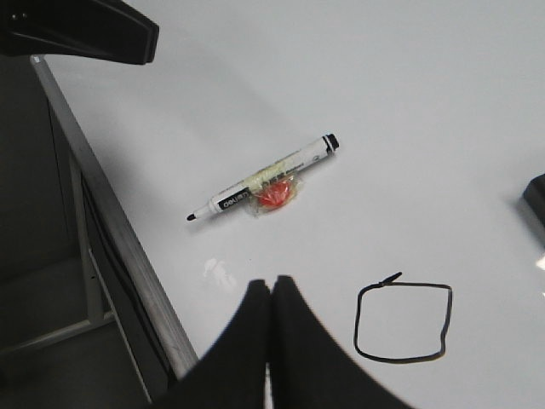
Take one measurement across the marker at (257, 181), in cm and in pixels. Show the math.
Physical span ≈ 14.5 cm
Edge pixels: (187, 219), (336, 140)
Apparent span = √((336 - 187)² + (219 - 140)²) = 169 px
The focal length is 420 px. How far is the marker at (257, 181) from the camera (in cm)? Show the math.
Distance = focal length × physical span / apparent span = 420 × 14.5 / 169 = 36.0 cm
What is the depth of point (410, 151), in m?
0.326
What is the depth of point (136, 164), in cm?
42.0
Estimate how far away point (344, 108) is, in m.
0.365
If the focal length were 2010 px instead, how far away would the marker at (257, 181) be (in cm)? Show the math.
Distance = focal length × physical span / apparent span = 2010 × 14.5 / 169 = 172.5 cm
